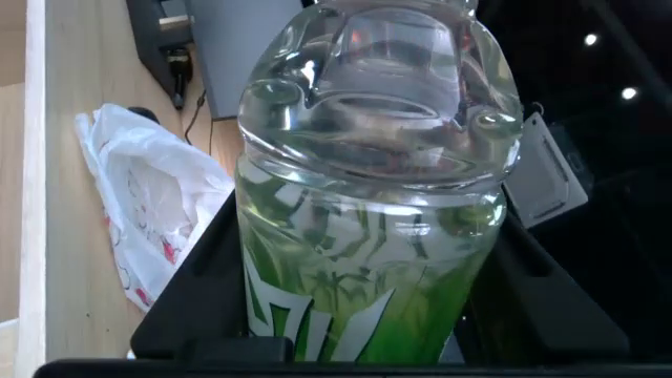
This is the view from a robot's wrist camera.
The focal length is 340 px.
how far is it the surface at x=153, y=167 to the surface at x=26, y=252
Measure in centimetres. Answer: 32.2
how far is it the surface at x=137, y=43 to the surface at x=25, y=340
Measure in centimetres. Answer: 66.7
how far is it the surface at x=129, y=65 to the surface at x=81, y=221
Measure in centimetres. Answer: 43.2
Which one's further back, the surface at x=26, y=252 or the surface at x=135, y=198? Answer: surface at x=135, y=198
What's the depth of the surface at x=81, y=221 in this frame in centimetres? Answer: 35.0
